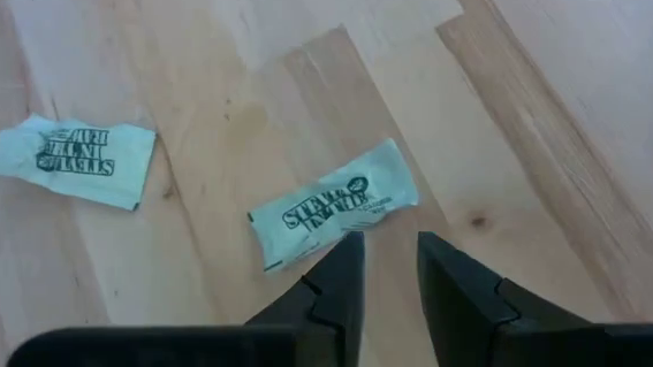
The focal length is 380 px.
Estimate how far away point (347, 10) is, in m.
0.151
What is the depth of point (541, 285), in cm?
12.4
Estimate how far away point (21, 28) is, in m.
0.172
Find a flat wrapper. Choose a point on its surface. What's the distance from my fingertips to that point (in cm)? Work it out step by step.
Where the fingertips would meet: pixel (399, 252), depth ≈ 10.9 cm
Flat wrapper: pixel (331, 213), depth ≈ 13.7 cm
Forward = object depth − fingertip depth = 13.7 − 10.9 = 2.8 cm
Right of the fingertips ≈ -2.2 cm
Down from the fingertips ≈ -1.0 cm
Straight-line distance = √(forward² + right² + down²) = √(2.8² + (-2.2)² + (-1.0)²) = 3.7 cm
